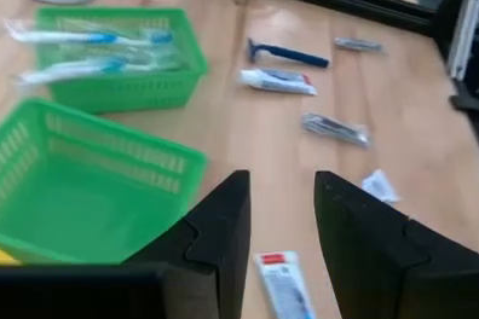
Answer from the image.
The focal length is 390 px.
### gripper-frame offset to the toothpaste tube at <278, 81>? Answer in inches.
right 1.0 inches / down 2.3 inches / forward 14.2 inches

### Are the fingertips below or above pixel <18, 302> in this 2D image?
above

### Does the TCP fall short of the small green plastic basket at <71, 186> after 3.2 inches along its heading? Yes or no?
yes

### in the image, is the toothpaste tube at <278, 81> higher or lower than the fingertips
higher

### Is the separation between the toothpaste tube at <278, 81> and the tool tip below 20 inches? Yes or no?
yes

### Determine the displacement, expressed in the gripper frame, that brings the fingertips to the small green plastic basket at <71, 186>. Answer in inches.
left 6.2 inches / down 4.1 inches / forward 7.5 inches

